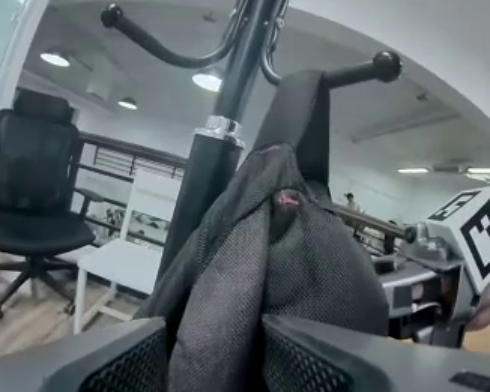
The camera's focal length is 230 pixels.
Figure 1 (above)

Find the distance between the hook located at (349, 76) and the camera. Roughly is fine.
Approx. 15cm

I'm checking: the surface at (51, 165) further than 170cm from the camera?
No

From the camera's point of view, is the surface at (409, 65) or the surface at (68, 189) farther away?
The surface at (409, 65)

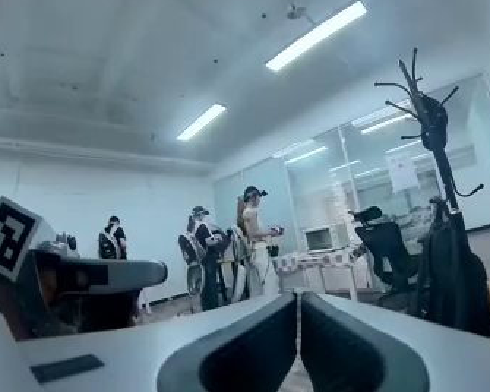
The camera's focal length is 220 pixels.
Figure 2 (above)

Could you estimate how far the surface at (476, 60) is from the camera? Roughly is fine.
Approx. 135cm

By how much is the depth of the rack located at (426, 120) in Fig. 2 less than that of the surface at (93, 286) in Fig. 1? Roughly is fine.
53cm

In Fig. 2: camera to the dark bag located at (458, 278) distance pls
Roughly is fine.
Approx. 51cm

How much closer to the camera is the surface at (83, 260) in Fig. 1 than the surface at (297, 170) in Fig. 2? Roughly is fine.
265cm

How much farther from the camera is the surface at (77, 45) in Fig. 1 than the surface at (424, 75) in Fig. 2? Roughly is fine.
114cm

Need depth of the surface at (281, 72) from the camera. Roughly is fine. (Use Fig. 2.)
Approx. 319cm

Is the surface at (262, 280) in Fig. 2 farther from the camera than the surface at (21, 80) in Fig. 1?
No

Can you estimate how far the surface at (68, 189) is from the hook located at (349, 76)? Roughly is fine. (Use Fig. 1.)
Approx. 154cm

